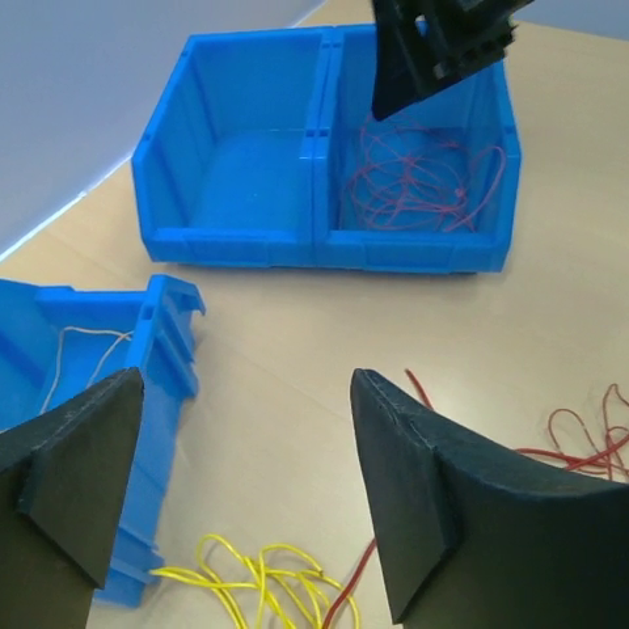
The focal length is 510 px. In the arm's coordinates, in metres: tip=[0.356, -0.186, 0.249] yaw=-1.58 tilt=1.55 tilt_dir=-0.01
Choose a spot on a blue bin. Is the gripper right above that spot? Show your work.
Blue bin: pixel (197, 171)
Spot straight below the gripper: (317, 563)
Gap right in the picture ≈ -0.097 m
Gap up in the picture ≈ 0.378 m
Picture right, in the arm's axes = (cos(yaw), sin(yaw)) = (cos(-1.58), sin(-1.58)) = (-0.009, -1.000)
Picture up, in the arm's axes = (-sin(yaw), cos(yaw)) = (1.000, -0.009)
Move = gap right × picture right + gap up × picture up = -0.097 × (-0.009, -1.000) + 0.378 × (1.000, -0.009) = (0.379, 0.094) m
Goal = tip + move = (0.356, -0.186) + (0.379, 0.094) = (0.735, -0.092) m
Length of the move = √(0.379² + 0.094²) = 0.390 m
Lined up (within 0.02 m)? 0.390 ≥ 0.02, so no
